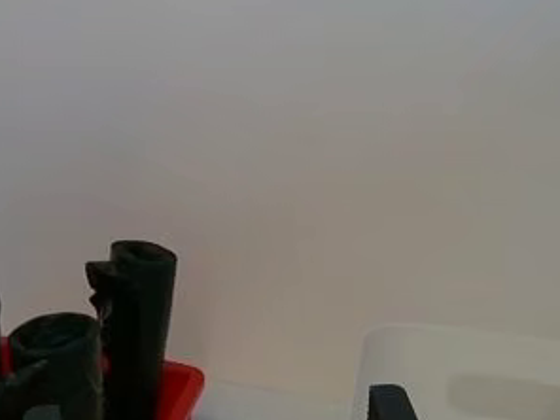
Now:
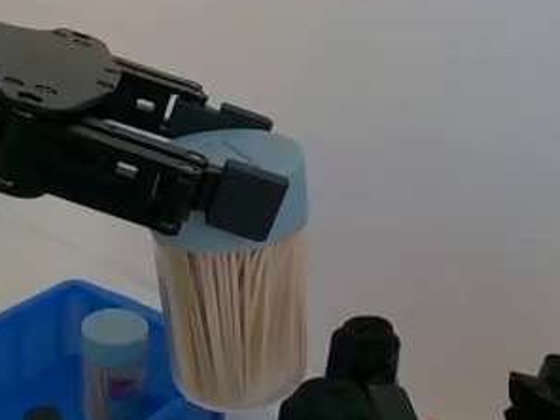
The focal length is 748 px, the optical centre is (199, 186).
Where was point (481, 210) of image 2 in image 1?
[70, 148]
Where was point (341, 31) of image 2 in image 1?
out of view
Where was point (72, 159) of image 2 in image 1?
moved
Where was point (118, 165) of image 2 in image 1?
out of view
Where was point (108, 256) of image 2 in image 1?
out of view
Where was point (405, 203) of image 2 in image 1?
[8, 156]
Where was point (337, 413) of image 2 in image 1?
out of view
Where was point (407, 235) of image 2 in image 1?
[17, 186]
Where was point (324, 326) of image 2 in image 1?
out of view
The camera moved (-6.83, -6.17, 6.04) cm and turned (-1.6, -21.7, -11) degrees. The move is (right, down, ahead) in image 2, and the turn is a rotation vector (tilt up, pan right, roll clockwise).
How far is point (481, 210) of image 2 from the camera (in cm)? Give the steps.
In image 1: (70, 148)
Lens distortion: small
Corrected for the turn = (70, 148) rotated by (1.6, 21.7, 11) degrees = (367, 130)
Shift in x = 367 − 481 = -114 px
Pixels from centre = 367 − 199 = 168 px
Depth = (focal length × move right − pixels from centre × move ahead) / shift = (748 × (-6.83) − 168 × 6.04) / (-114) = (-5108.84 − 1014.72) / (-114) = -6123.56 / (-114) = 53.7 cm
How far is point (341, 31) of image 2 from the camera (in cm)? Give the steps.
In image 1: out of view, so can't triangulate
Depth ≈ 56.6 cm
